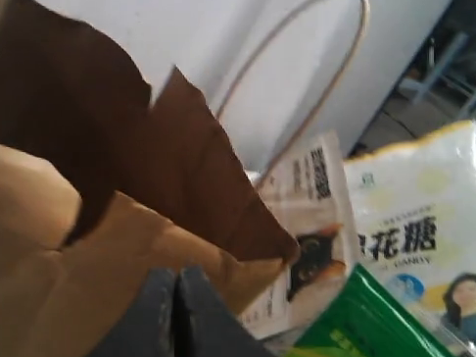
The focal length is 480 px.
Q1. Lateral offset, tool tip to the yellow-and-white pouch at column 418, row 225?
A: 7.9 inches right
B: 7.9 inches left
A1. A: 7.9 inches right

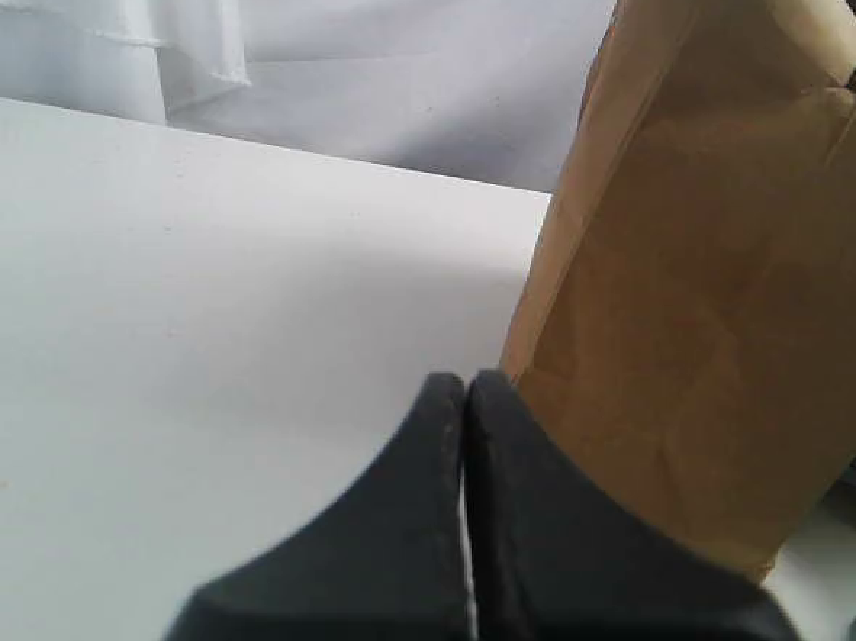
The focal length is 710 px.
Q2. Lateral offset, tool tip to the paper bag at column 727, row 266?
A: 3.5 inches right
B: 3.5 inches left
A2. A: 3.5 inches right

